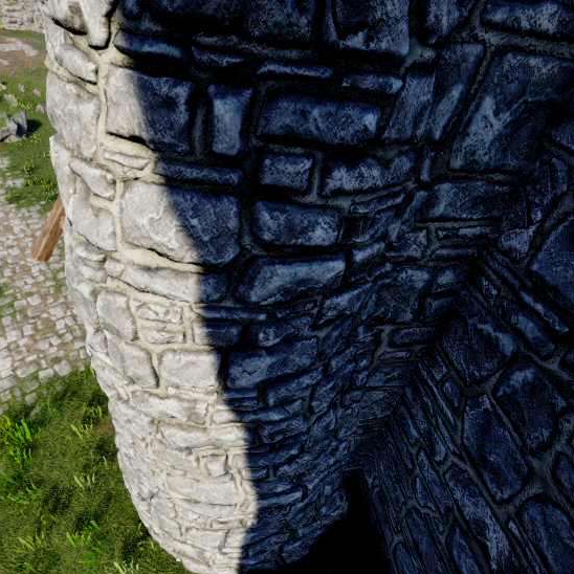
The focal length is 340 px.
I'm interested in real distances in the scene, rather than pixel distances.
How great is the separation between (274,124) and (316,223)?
2.07 ft

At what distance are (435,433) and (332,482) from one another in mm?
1892

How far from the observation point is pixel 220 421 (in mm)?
3000

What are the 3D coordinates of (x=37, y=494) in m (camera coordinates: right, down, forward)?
(-4.23, 3.51, 5.64)

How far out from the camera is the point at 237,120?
1686 mm

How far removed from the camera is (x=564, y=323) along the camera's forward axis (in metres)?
2.39

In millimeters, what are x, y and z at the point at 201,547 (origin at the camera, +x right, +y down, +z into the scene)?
(-1202, 3655, 4719)

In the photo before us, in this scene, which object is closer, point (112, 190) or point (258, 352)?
point (112, 190)

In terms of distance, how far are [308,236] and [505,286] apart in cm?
188

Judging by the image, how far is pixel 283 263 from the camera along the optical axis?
2.23 metres

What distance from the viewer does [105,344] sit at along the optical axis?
9.12ft

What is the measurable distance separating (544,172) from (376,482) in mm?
5097

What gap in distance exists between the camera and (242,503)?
414 centimetres

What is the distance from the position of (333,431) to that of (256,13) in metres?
4.12

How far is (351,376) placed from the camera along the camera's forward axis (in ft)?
12.9

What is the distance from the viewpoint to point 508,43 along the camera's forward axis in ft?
6.63

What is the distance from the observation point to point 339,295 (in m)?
2.75

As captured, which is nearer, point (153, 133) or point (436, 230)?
point (153, 133)

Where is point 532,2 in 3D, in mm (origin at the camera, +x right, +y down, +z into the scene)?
(1394, -1615, 1907)

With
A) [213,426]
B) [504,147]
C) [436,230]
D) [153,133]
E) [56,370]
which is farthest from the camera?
[56,370]

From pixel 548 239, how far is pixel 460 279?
92cm

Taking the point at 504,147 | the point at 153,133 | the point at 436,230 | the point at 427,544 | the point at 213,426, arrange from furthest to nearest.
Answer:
the point at 427,544, the point at 213,426, the point at 436,230, the point at 504,147, the point at 153,133

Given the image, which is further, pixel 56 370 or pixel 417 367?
pixel 56 370
